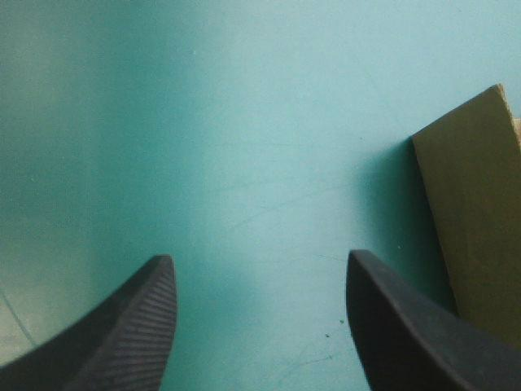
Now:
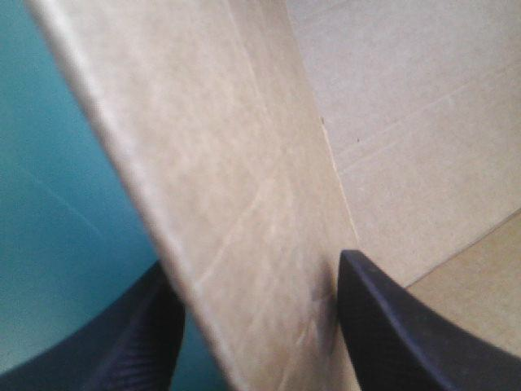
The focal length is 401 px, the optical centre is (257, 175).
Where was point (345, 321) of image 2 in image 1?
on the gripper
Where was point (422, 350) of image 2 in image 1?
on the gripper
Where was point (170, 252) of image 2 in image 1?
moved
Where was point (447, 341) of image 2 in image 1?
on the gripper
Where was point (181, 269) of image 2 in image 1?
moved
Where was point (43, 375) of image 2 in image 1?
on the gripper
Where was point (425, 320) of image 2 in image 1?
on the gripper
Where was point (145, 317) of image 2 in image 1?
on the gripper
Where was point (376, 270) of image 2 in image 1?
on the gripper
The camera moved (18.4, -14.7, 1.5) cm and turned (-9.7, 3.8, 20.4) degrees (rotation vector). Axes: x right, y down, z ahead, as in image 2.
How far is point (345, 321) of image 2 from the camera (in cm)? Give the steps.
Match in image 1: it moves with the camera, so can't triangulate
Estimated depth ≈ 11.1 cm
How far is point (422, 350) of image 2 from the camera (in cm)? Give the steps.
Match in image 1: it moves with the camera, so can't triangulate
Estimated depth ≈ 6.8 cm
